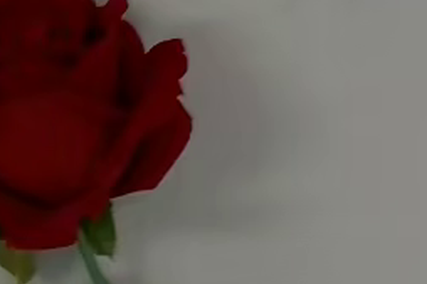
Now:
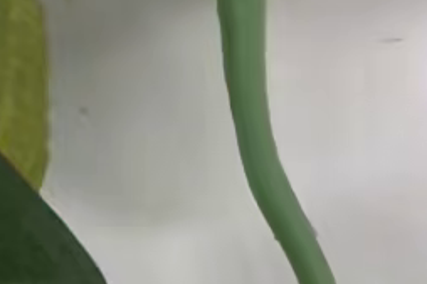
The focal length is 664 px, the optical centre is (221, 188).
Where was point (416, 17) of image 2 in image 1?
[266, 168]
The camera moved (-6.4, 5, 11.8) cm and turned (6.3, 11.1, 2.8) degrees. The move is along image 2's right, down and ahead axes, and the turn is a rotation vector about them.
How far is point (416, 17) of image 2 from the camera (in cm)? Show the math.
Match in image 1: (266, 168)
Lens distortion: small
Corrected for the turn = (266, 168) rotated by (-6.3, -11.1, -2.8) degrees = (137, 242)
Shift in x = 137 - 416 = -279 px
Pixels from centre = 137 - 221 = -84 px
Depth = (focal length · move right - pixels from centre · move ahead) / shift = (664 · (-6.4) - (-84) · 11.8) / (-279) = (-4249.6 - (-991.2)) / (-279) = -3258.4 / (-279) = 11.7 cm
